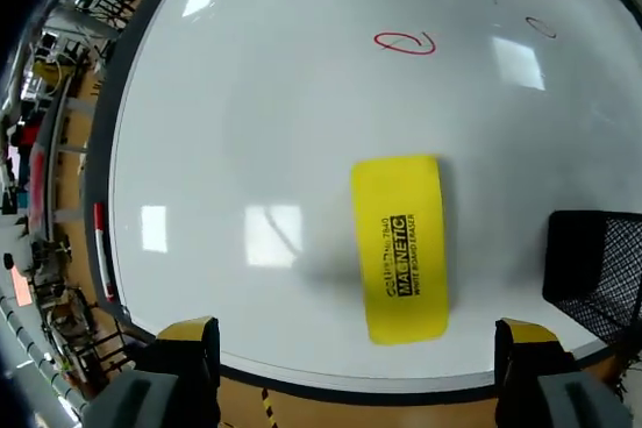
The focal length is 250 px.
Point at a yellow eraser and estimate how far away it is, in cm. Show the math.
Position in the image: (396, 191)
Edges: (360, 253), (444, 245)
Apparent size = √((444 − 360)² + (253 − 245)²) = 84 px
Real size ≈ 4.7 cm
Distance from the camera = focal length × real size ÷ apparent size = 250 × 4.7 ÷ 84 = 14.0 cm
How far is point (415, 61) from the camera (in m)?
0.149
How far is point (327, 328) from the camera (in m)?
0.166
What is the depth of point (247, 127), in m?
0.164
